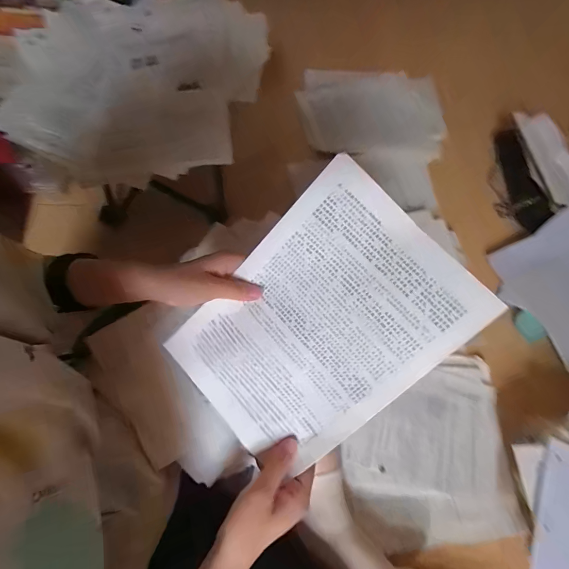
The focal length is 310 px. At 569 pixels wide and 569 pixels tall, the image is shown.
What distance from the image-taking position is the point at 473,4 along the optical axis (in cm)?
80.1

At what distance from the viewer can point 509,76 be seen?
3.129 feet

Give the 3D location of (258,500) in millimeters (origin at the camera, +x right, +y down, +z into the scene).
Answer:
(-24, 197, 284)

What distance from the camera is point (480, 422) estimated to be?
0.532 m

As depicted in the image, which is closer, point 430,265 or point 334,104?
point 430,265

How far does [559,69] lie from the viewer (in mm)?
937

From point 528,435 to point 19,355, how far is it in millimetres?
691

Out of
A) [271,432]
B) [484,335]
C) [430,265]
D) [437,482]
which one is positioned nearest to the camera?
[430,265]

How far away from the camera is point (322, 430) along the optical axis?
11.89 inches

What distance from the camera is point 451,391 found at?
1.783 ft

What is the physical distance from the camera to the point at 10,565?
0.697 ft

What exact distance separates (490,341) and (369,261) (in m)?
0.425

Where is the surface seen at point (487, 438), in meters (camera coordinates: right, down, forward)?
(0.343, 0.261, 0.525)

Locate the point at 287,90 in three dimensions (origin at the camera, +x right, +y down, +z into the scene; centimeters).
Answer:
(0.9, -51.1, 81.9)

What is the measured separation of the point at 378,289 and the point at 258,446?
198 millimetres

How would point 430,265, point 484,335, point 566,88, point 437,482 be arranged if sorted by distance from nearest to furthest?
1. point 430,265
2. point 437,482
3. point 484,335
4. point 566,88

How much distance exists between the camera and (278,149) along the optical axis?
34.83 inches

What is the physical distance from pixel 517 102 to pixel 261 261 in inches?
46.27

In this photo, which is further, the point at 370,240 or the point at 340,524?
the point at 340,524

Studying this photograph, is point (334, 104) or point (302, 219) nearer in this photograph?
point (302, 219)

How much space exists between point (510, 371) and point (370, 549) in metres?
0.374

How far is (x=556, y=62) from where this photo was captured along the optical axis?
0.925 meters

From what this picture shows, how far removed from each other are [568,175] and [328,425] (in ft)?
2.442
